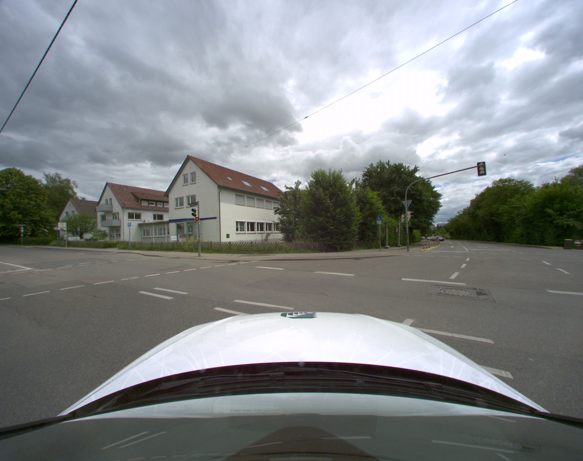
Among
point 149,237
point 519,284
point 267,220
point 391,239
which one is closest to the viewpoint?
point 519,284

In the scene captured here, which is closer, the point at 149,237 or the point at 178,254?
the point at 178,254

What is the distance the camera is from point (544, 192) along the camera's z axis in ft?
82.0

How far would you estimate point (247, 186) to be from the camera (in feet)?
96.5

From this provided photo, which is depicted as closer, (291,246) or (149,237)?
(291,246)

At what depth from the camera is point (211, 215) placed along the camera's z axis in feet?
82.3

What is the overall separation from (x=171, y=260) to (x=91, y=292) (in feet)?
23.6

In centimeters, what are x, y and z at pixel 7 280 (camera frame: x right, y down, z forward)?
(-1120, 197, 849)

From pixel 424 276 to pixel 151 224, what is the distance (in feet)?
138

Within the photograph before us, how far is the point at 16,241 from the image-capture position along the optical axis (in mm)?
45648

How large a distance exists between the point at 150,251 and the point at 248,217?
460 inches

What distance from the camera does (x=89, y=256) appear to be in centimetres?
1676

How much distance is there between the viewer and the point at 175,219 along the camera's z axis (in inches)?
962

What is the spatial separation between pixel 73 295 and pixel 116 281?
6.17 feet

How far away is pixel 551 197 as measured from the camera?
958 inches

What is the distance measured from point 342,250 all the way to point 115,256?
60.1ft

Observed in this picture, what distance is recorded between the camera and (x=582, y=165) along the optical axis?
4981cm

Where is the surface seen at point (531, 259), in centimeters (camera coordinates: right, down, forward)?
(1205, 154, 1113)

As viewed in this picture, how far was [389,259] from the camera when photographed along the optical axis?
1222 centimetres

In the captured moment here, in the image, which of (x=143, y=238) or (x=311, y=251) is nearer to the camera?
(x=311, y=251)

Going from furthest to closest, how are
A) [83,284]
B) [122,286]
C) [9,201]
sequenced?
[9,201] → [83,284] → [122,286]

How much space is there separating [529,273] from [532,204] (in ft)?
94.8

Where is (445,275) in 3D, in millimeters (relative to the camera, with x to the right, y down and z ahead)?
(5033, 1530, 7327)
